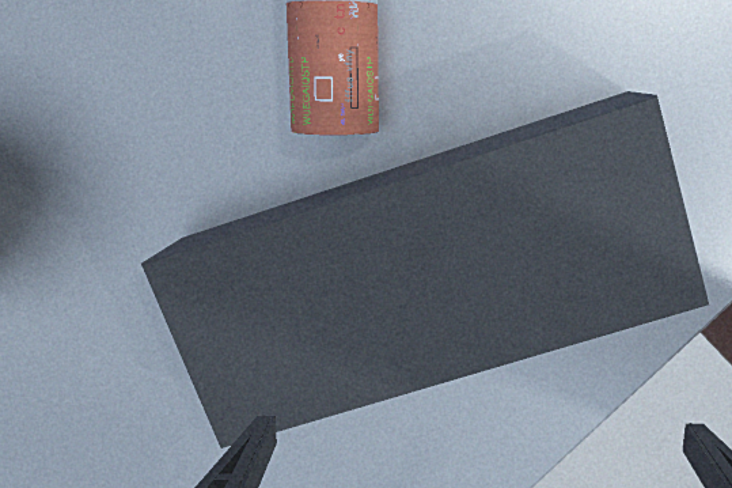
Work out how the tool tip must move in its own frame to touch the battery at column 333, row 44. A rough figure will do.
left by 5 centimeters / up by 8 centimeters / forward by 13 centimeters
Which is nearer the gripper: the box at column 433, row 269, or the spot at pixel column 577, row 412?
the box at column 433, row 269
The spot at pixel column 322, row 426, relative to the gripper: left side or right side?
left
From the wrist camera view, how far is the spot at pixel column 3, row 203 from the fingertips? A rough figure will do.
~25 centimeters
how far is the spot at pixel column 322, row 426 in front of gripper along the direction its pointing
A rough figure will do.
~15 centimeters
